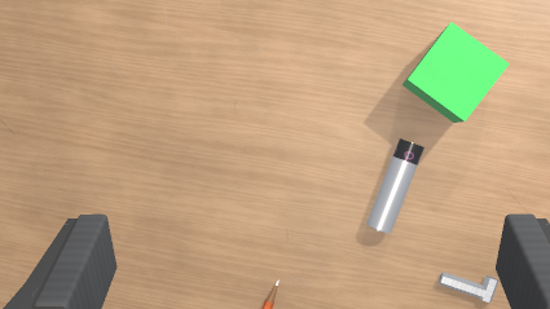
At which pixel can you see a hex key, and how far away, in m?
(470, 286), 0.452 m

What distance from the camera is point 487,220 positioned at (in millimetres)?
458

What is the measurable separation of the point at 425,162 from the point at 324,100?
0.09m

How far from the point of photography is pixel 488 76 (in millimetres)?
411

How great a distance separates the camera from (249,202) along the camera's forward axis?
1.564ft

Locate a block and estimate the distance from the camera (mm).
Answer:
(456, 74), 413 mm

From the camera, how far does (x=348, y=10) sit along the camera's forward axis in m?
0.47

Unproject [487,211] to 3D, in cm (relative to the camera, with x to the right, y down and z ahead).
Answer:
(15.0, 4.0, 45.8)

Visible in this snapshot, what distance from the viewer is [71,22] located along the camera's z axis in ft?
1.60

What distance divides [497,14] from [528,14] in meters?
0.02

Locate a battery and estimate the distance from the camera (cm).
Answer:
[395, 185], 44.6 cm

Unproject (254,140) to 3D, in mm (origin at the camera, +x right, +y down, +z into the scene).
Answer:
(-15, -10, 475)

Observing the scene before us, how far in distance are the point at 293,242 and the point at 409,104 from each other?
130 mm

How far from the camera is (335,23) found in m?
0.47

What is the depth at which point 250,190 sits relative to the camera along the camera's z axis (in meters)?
0.48

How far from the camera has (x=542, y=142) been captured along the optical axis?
1.483 ft
